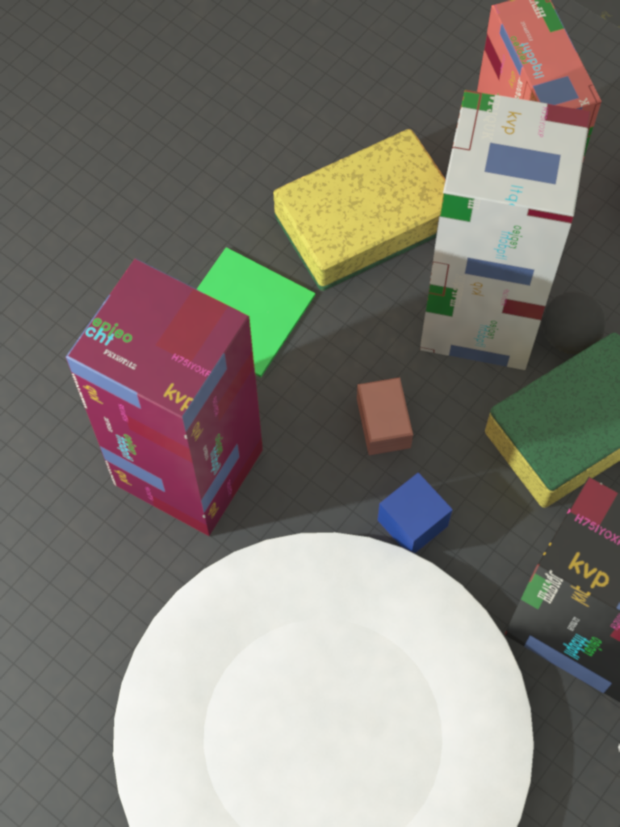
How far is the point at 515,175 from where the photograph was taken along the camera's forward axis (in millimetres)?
792

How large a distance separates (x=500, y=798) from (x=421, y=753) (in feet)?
0.178

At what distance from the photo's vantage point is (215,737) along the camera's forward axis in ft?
2.837

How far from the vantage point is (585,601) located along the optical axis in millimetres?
761

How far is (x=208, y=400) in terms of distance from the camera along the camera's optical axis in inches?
30.31

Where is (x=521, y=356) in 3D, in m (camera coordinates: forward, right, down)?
(0.949, 0.142, -0.038)

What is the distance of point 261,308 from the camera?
98.3cm

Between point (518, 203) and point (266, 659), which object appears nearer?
point (518, 203)

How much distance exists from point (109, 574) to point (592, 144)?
0.473m

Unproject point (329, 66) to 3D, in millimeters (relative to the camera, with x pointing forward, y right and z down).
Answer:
(1070, 15, -264)

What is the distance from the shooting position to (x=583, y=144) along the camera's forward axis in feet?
2.625

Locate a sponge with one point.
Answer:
(362, 209)

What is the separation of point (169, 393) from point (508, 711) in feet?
0.977

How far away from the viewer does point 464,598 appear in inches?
34.94

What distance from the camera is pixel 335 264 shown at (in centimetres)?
96.5

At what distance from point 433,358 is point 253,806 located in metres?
0.324

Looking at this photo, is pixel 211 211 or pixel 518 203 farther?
pixel 211 211

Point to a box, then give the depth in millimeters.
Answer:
(171,394), 746 millimeters

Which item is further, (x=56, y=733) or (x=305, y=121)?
(x=305, y=121)
